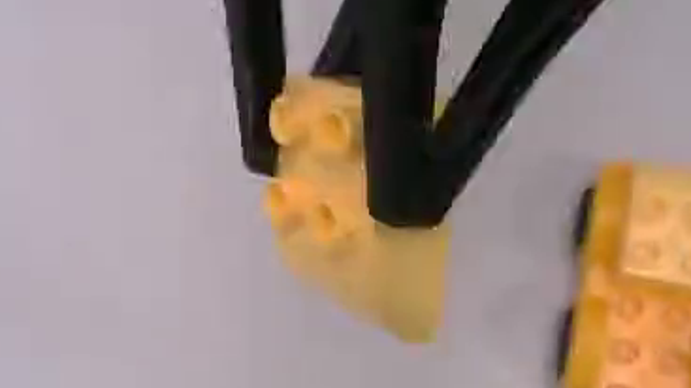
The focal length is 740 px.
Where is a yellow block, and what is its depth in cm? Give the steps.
Pixel: (383, 270)
Edge pixels: (275, 101), (426, 339)
Apparent span = √((426 - 275)² + (339 - 101)²) = 282 px
Actual span ≈ 5.3 cm
Distance = focal length · actual span / apparent span = 740 · 5.3 / 282 = 13.9 cm
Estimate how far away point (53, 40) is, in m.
0.378
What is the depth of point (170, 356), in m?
0.315
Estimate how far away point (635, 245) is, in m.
0.255
